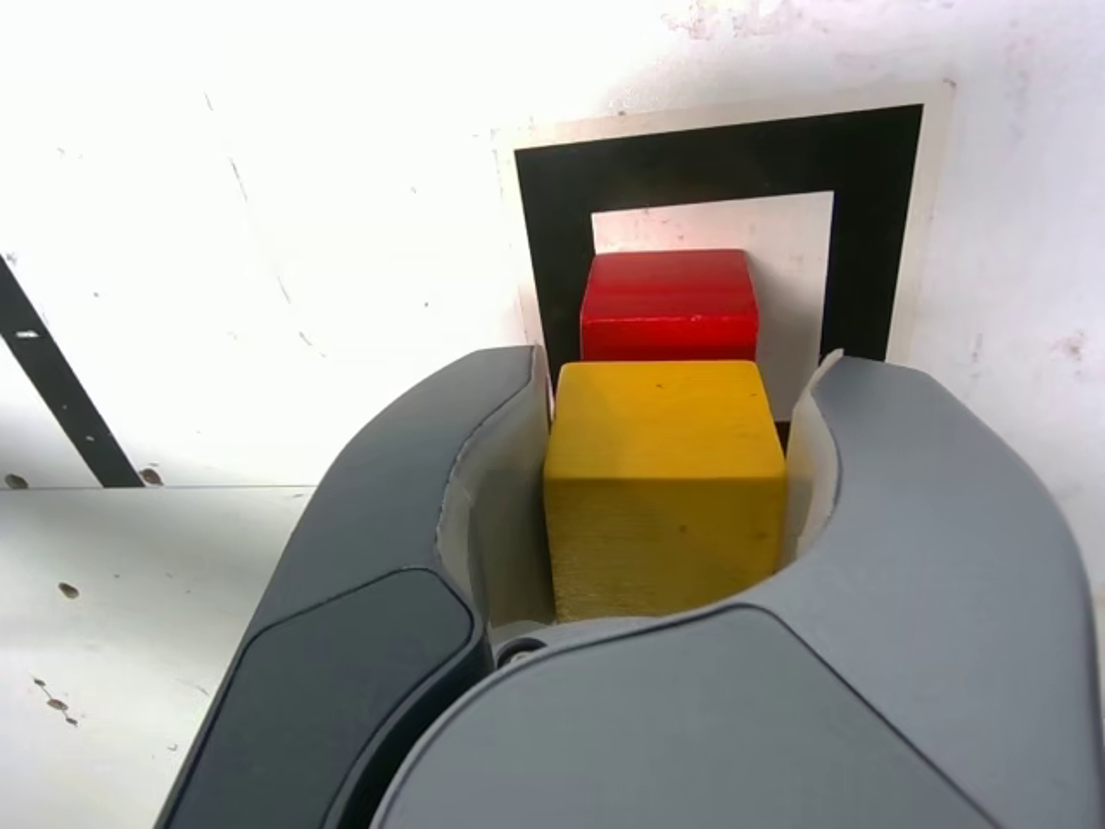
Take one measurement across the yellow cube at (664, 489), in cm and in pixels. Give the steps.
Real size ≈ 3.9 cm
Opposite edges: (544, 492), (784, 488)
Size in the image = sqrt((784 - 544)^2 + (492 - 488)^2) = 240 px
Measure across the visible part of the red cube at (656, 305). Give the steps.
Real size ≈ 3.9 cm
Opposite edges: (582, 305), (755, 305)
Size in the image = 755 - 582 = 173 px
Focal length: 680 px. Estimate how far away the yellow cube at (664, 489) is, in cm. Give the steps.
Distance = focal length * real size / size in the image = 680 * 3.9 / 240 = 11.1 cm
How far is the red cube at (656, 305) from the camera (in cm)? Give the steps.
Distance = focal length * real size / size in the image = 680 * 3.9 / 173 = 15.3 cm
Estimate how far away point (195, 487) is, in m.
0.26
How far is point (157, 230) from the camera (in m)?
0.20
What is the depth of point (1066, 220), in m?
0.16
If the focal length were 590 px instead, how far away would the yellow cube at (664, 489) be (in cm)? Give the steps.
Distance = focal length * real size / size in the image = 590 * 3.9 / 240 = 9.6 cm
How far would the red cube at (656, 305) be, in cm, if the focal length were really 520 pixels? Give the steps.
Distance = focal length * real size / size in the image = 520 * 3.9 / 173 = 11.7 cm
